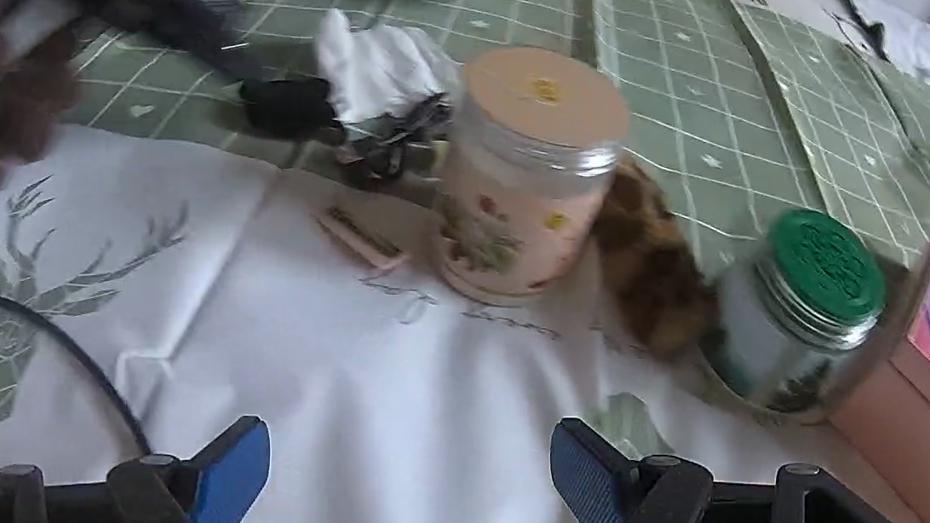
After flipping this image so left swaps with right, is the pink box at pixel (x=911, y=410) on the right or left?
Left.
Is the horizontal gap from the pink box at pixel (x=911, y=410) to the left edge bigger than half the image width?
Yes.
